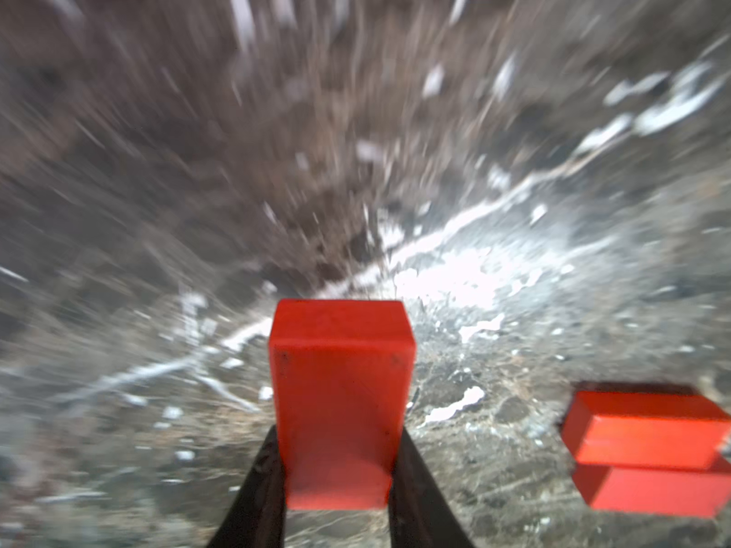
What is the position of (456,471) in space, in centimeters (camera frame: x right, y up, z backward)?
(5.0, -10.3, -17.9)

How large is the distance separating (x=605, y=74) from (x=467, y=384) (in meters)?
0.124

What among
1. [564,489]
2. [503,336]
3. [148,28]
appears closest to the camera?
[148,28]

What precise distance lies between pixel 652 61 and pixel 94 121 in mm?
189

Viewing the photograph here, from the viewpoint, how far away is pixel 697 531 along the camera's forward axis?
0.203m

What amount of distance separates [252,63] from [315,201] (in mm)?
47

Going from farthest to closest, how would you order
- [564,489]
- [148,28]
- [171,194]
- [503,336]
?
1. [564,489]
2. [503,336]
3. [171,194]
4. [148,28]

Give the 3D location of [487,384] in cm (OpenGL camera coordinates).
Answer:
(5.8, -5.0, -15.5)

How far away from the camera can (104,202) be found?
4.43 inches

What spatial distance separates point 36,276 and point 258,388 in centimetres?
11.0

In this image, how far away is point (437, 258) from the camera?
0.420ft

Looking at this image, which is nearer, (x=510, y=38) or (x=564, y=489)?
(x=510, y=38)

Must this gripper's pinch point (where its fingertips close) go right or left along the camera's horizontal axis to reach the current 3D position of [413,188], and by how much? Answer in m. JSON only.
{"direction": "right", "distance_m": 0.026}

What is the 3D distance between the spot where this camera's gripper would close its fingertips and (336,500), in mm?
15

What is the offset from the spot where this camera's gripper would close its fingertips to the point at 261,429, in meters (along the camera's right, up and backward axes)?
(-0.048, -0.031, -0.067)

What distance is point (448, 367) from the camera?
150 mm

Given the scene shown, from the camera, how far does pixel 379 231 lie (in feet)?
0.402

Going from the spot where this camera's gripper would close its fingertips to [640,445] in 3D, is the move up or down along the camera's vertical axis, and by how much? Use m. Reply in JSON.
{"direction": "down", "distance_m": 0.025}

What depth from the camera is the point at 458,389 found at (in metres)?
0.156

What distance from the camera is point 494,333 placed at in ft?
0.471

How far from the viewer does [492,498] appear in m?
0.189

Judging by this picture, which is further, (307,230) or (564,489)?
(564,489)

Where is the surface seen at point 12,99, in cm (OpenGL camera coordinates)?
(-12.7, 5.9, -9.7)

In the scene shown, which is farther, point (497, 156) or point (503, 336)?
point (503, 336)

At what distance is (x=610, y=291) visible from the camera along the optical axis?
0.450ft

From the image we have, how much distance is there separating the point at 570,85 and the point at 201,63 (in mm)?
123

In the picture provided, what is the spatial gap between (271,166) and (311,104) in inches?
0.98
